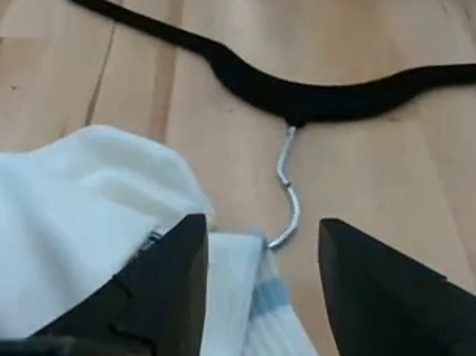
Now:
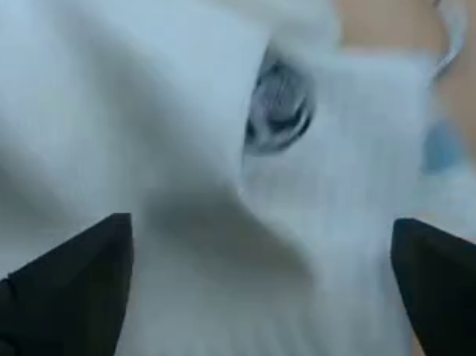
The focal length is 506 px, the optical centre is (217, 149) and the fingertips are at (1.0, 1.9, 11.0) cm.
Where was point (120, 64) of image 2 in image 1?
[51, 246]
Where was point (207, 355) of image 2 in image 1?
out of view
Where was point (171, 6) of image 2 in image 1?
[86, 212]
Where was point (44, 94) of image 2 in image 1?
out of view
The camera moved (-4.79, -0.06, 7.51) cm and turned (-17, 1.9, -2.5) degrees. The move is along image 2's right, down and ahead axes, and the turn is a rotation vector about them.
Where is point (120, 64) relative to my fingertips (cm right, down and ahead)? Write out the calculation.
Same point in image 1: (51, 246)
Lens distortion: small
With the camera's turn undone = (51, 246) rotated by (17, -1.9, 2.5) degrees = (33, 87)
Shift in x = 33 - 120 = -87 px
Pixels from centre = 33 - 217 = -184 px
Depth = (focal length * move right - pixels from centre * move ahead) / shift = (506 * (-4.79) - (-184) * 7.51) / (-87) = (-2423.74 - (-1381.84)) / (-87) = -1041.9 / (-87) = 12.0 cm
Right of the camera = (x - centre x) * depth / focal length = (120 - 217) * 12.0 / 506 = -2.3 cm
Down from the camera = (y - centre y) * depth / focal length = (64 - 149) * 12.0 / 506 = -2.0 cm
From the fingertips = (right, down, depth) - fingertips = (-2.3, -2.0, 12.0) - (1.0, 1.9, 11.0) = (-3.3, -3.9, 1.0) cm
Between the fingers? no
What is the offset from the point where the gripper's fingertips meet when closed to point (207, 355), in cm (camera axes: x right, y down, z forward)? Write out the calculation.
Same point in image 1: out of view, so can't triangulate
Depth ~ 9.8 cm
Right of the camera = (x - centre x) * depth / focal length = (207 - 217) * 9.8 / 506 = -0.2 cm
Down from the camera = (y - centre y) * depth / focal length = (355 - 149) * 9.8 / 506 = 4.0 cm
From the fingertips = (right, down, depth) - fingertips = (-0.2, 4.0, 9.8) - (1.0, 1.9, 11.0) = (-1.2, 2.1, -1.2) cm
Between the fingers? maybe
